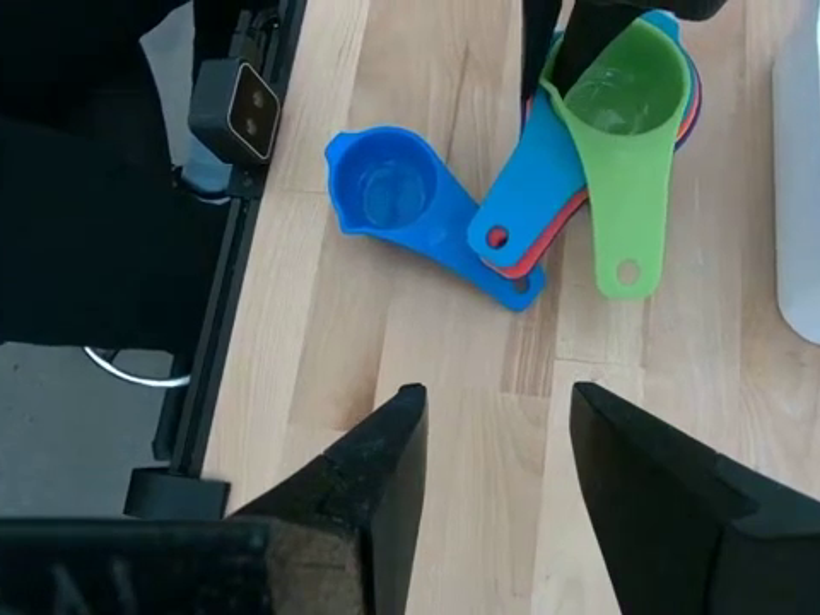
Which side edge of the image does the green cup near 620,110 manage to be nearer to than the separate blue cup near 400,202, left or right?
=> Right.
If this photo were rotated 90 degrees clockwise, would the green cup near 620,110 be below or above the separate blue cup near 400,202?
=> Below.
